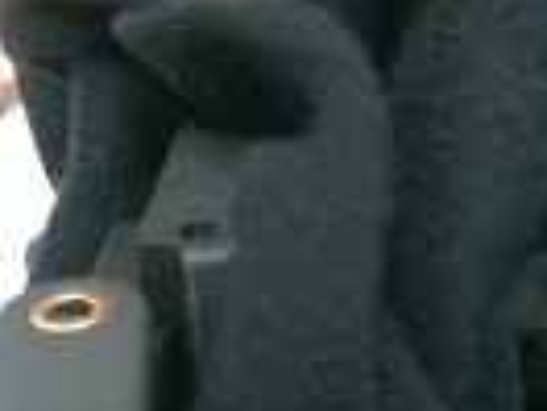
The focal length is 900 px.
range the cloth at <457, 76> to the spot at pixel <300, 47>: 1.5 centimetres
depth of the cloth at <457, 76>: 8.6 centimetres
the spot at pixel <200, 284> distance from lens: 8.0 centimetres
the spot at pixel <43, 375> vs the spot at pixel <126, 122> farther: the spot at pixel <126, 122>
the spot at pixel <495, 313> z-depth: 7.8 centimetres
